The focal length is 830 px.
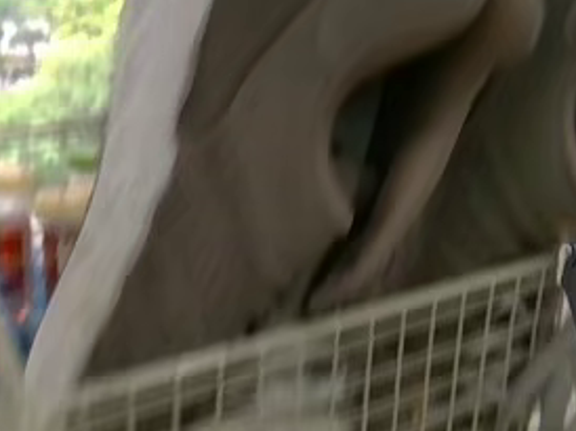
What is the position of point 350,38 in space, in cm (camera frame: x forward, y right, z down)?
(18.7, 1.4, -4.0)

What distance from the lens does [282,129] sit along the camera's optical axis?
189 mm

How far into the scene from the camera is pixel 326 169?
192 mm

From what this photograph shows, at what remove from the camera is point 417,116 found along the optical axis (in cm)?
20.5

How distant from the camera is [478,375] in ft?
0.80

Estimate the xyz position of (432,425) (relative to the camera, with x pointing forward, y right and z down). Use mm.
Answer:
(242, 41, 60)

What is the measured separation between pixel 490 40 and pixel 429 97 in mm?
19

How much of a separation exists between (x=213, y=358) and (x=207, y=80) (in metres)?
0.07

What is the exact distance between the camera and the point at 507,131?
0.774 ft

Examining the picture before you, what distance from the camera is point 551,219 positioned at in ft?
0.78

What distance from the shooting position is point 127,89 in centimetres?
21.4

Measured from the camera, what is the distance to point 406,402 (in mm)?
232

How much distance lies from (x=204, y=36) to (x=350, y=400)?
0.10 m

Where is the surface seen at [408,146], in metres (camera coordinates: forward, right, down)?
(0.207, 0.029, -0.017)

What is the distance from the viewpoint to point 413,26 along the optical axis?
0.620 feet

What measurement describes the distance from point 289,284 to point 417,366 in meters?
0.05
